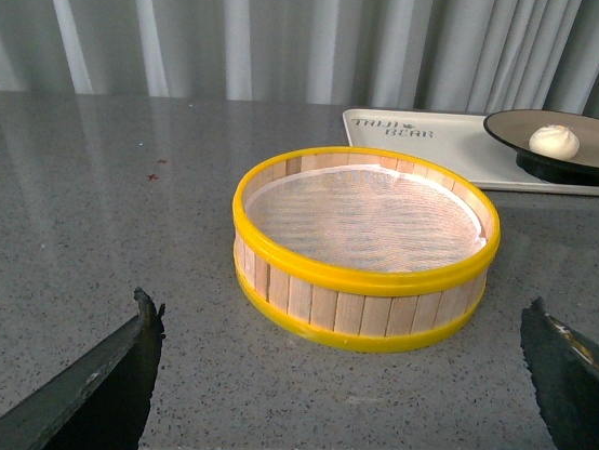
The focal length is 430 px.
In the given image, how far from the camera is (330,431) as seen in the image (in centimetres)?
24.9

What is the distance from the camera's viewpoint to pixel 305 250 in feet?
1.157

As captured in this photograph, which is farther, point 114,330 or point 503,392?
point 114,330

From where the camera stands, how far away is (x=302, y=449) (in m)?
0.239

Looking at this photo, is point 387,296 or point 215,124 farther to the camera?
point 215,124

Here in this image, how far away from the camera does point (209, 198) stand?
48.0cm

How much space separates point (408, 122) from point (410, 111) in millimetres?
29

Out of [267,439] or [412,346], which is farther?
[412,346]

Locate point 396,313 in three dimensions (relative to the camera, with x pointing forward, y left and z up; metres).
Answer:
(0.281, -0.063, -0.058)

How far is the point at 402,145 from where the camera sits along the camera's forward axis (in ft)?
2.181

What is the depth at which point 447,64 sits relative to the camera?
0.765 metres

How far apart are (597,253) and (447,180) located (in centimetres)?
17.2

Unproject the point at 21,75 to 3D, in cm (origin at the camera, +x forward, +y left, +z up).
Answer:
(78.3, 50.8, 27.3)

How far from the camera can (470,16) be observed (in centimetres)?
70.8

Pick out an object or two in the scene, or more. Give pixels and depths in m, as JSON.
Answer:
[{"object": "steamer basket", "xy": [364, 248], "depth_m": 0.365}]

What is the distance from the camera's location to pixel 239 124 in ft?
2.302

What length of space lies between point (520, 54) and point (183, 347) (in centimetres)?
74.1

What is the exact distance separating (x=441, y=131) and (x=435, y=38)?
177 millimetres
